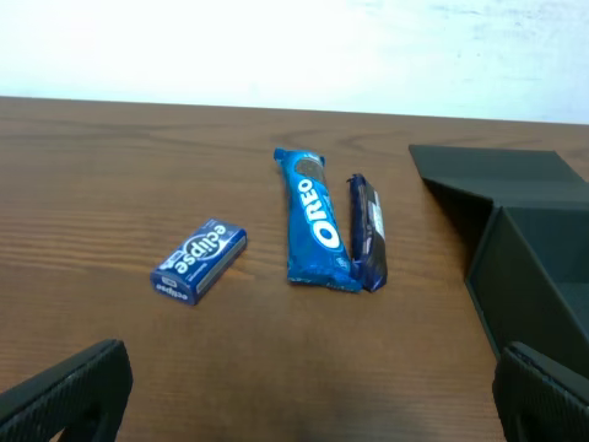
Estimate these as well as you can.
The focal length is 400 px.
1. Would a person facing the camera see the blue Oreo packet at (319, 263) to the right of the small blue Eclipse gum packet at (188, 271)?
no
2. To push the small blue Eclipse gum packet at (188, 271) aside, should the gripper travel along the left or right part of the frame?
left
